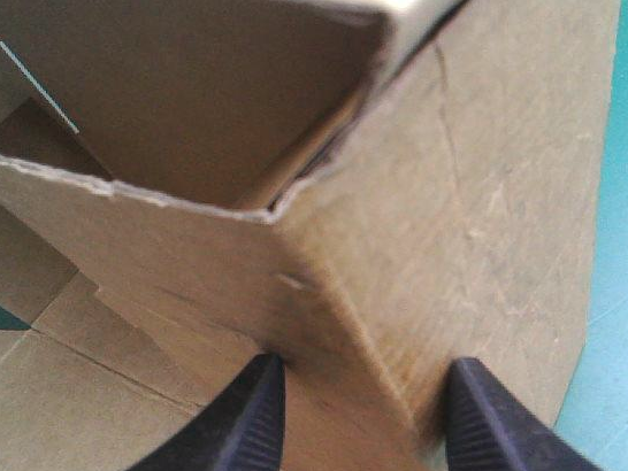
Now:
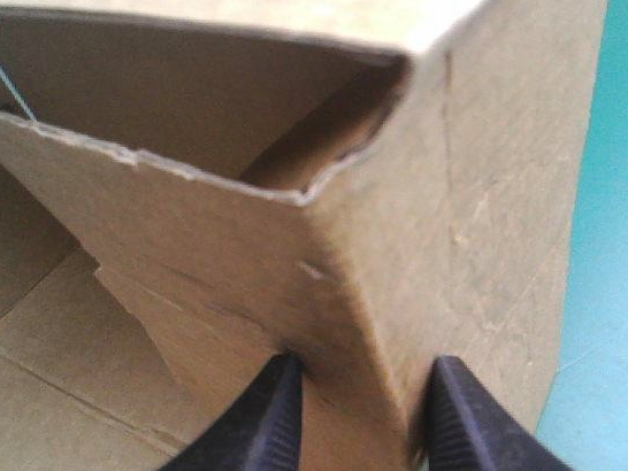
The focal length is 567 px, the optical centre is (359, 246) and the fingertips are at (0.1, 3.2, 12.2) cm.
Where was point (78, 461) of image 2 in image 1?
[128, 434]
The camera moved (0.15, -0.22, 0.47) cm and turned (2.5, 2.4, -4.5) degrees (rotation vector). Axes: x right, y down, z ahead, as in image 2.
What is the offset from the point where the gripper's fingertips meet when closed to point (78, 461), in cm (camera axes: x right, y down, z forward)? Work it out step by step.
In image 1: (128, 434)
Lens distortion: small, but the shift is too small to rely on once the turn is undone
Depth ≈ 25.2 cm
Right of the camera ≈ -12.3 cm
Down from the camera ≈ 9.4 cm
From the fingertips = (right, down, depth) - fingertips = (-12.3, 9.4, 25.2) - (0.1, 3.2, 12.2) = (-12.4, 6.2, 13.0) cm
Would closing now pinch that exact spot? no
